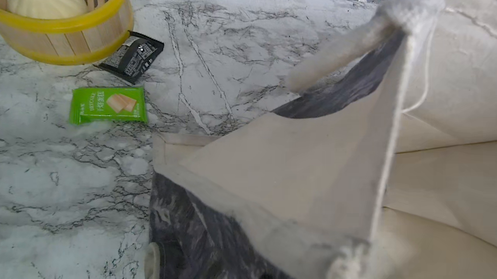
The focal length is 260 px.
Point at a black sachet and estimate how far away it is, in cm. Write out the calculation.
Location: (131, 59)
Edge pixels: (114, 75), (149, 37)
Size in pixels = sqrt((149 - 114)**2 + (75 - 37)**2) = 52 px
Physical size ~ 7.0 cm
Distance from the camera = focal length * physical size / size in pixels = 260 * 7.0 / 52 = 35.0 cm
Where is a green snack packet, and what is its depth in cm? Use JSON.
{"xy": [108, 104], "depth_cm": 31.9}
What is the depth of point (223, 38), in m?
0.429
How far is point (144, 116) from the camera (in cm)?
33.2
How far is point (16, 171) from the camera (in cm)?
27.7
